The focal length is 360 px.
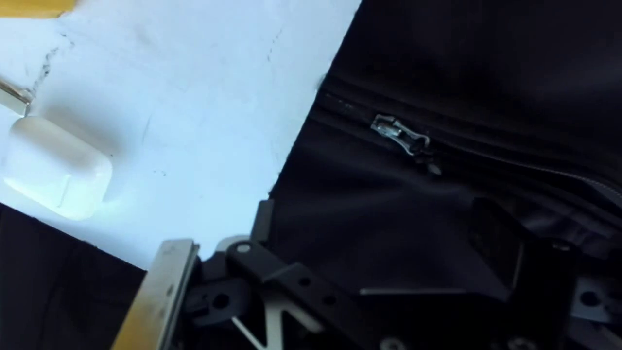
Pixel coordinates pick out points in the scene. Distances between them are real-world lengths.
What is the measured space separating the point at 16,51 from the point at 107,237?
10.8cm

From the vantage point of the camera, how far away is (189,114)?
0.178 m

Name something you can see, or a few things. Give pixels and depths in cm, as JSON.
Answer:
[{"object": "rounded white case", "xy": [59, 167], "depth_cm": 17.6}]

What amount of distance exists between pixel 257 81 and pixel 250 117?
0.018m

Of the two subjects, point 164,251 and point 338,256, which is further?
point 338,256

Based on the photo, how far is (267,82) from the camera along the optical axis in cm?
16.7

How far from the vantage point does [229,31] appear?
0.161m

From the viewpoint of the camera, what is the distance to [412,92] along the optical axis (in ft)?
0.546

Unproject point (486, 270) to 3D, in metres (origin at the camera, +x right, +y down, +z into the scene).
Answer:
(0.099, 0.053, 0.200)

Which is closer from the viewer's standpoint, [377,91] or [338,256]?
[377,91]

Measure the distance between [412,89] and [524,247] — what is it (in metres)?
0.082

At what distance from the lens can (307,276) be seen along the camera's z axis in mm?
92

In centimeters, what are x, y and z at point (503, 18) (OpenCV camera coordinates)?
(8.2, -6.6, 15.1)

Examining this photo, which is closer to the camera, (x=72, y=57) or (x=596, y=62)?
(x=596, y=62)

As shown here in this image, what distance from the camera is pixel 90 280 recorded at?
0.216 metres

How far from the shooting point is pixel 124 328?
8.1 cm

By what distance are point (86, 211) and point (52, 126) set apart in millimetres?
47

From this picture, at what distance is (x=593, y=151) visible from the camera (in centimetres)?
16.8
